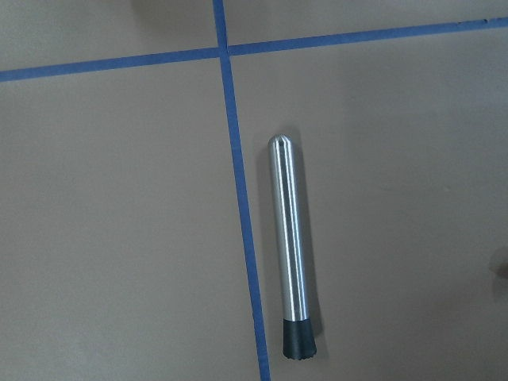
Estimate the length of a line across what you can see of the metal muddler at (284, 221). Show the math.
Physical span ≈ 21.1 cm
Edge pixels: (275, 136), (300, 359)
Apparent span = √((300 - 275)² + (359 - 136)²) = 224 px
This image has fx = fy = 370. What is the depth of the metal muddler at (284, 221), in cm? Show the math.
Distance = focal length · physical span / apparent span = 370 · 21.1 / 224 = 34.9 cm
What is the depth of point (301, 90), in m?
0.360
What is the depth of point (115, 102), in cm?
35.1
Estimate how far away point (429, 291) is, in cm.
37.3
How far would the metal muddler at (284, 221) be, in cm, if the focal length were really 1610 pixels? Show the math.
Distance = focal length · physical span / apparent span = 1610 · 21.1 / 224 = 151.7 cm
